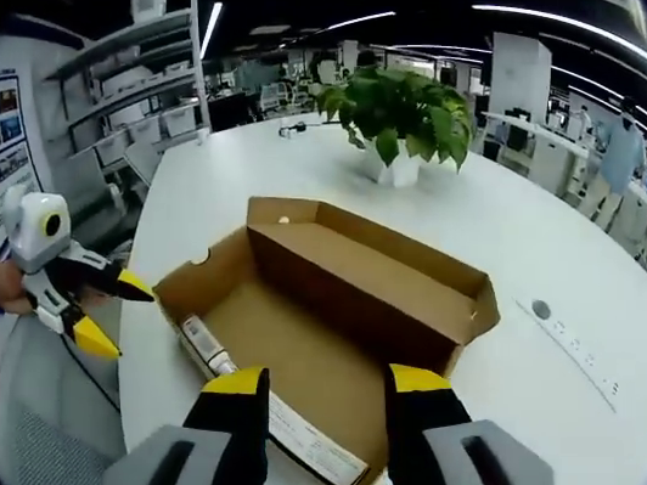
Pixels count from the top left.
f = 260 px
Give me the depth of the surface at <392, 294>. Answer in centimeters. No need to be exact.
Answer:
It's roughly 24 centimeters from the lens.
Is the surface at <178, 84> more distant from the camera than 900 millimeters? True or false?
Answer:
True.
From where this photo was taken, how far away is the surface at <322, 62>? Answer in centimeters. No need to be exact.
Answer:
The depth is 464 centimeters.
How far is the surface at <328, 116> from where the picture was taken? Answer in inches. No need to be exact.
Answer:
22 inches.
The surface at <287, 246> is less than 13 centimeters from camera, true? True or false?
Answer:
False.
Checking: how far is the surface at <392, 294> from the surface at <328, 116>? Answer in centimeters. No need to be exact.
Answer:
It's about 48 centimeters.
